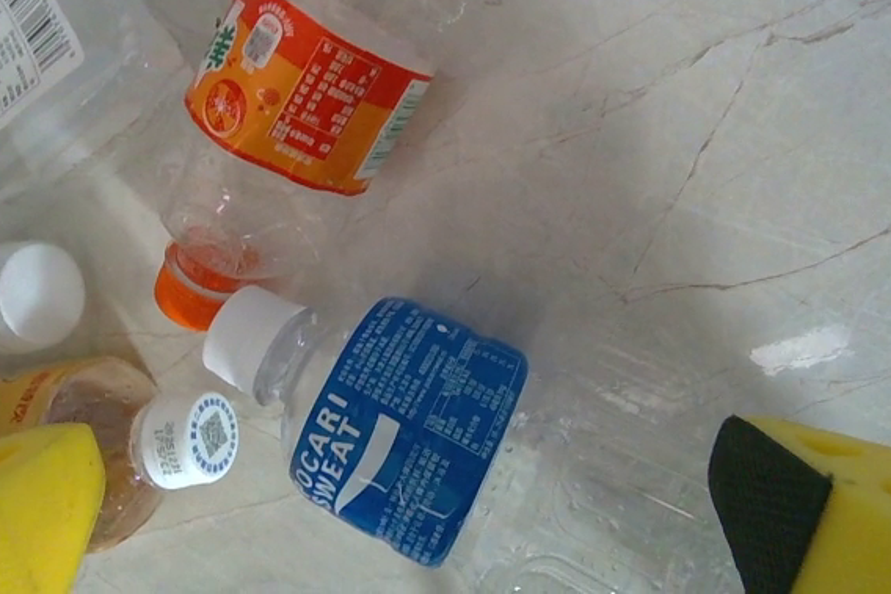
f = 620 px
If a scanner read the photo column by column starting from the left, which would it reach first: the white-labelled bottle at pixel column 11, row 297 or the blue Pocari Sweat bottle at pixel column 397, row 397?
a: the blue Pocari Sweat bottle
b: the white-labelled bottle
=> b
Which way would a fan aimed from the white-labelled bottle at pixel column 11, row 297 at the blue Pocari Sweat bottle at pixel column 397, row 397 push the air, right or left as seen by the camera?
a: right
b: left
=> a
